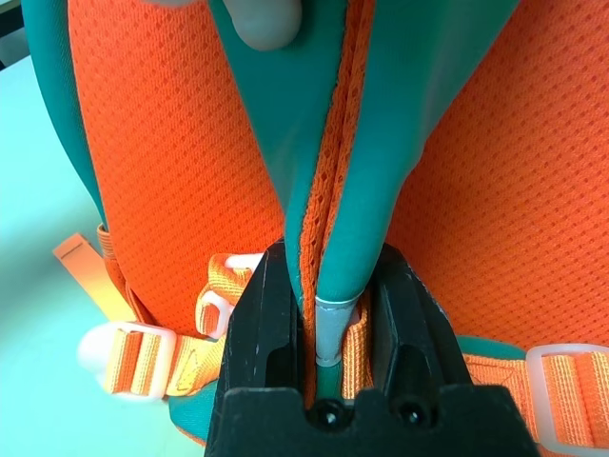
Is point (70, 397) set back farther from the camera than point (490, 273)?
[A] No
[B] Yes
[B] Yes

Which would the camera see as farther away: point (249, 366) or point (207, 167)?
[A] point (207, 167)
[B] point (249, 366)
[A] point (207, 167)

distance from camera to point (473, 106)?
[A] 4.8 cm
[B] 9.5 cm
[B] 9.5 cm

